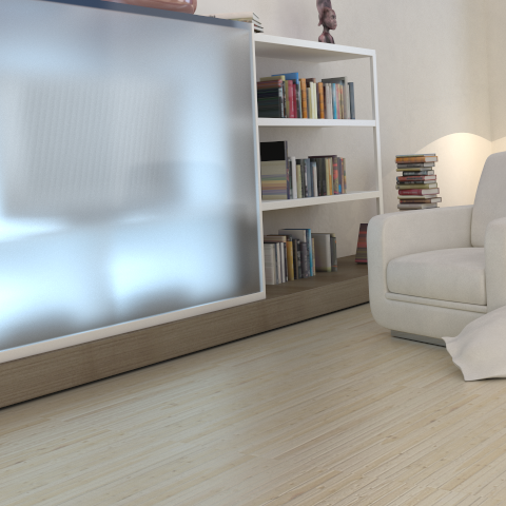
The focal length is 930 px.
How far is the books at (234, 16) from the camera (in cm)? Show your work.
Endpoints: (207, 15), (261, 24)
Actual span: about 30.7 cm
Span in the image = sqrt((261 - 207)^2 + (24 - 15)^2) = 55 px
Depth = focal length * actual span / span in the image = 930 * 30.7 / 55 = 519.1 cm
